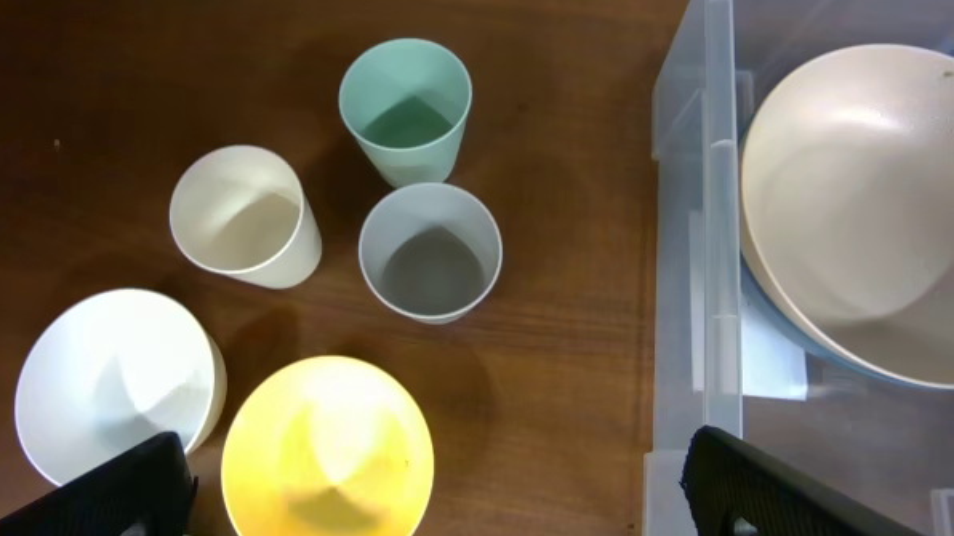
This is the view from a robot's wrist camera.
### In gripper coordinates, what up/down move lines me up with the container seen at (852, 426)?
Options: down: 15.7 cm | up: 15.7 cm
down: 15.7 cm

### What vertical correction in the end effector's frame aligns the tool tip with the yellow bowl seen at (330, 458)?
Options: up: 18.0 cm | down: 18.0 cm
down: 18.0 cm

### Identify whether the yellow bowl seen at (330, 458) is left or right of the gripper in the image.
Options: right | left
left

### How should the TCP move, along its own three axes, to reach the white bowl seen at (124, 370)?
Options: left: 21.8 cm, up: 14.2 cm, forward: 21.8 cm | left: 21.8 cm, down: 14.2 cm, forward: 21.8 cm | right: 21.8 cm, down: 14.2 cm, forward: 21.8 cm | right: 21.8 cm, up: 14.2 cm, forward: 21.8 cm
left: 21.8 cm, down: 14.2 cm, forward: 21.8 cm

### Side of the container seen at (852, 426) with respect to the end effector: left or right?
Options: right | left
right

